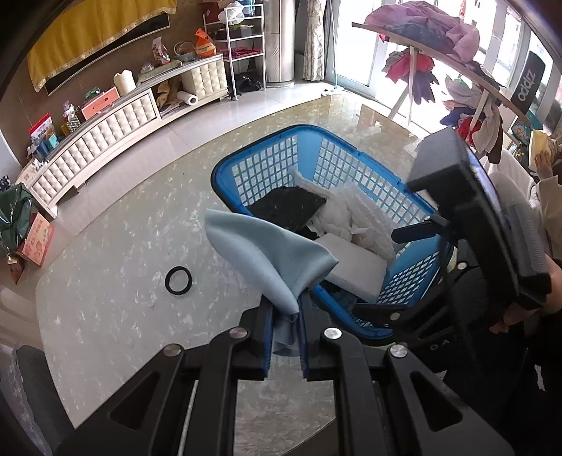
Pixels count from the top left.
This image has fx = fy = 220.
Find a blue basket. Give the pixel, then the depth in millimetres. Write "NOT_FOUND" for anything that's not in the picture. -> [224, 168], 231 mm
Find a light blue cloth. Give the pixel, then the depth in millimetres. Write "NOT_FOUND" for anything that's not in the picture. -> [270, 255], 113 mm
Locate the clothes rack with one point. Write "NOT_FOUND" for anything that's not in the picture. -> [412, 82]
